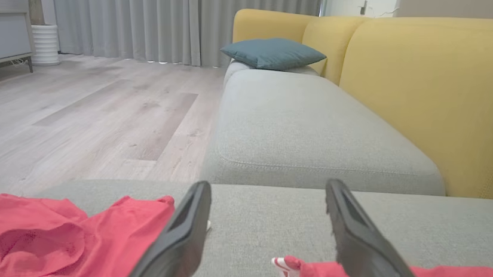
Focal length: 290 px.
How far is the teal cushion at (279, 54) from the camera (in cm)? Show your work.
True size ≈ 60.3 cm
Endpoints: (225, 54), (324, 54)
Apparent size = 324 − 225 = 99 px
Distance from the camera = focal length × true size ÷ apparent size = 290 × 60.3 ÷ 99 = 176.6 cm
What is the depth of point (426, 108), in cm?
82.2
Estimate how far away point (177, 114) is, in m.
1.865
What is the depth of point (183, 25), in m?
3.375
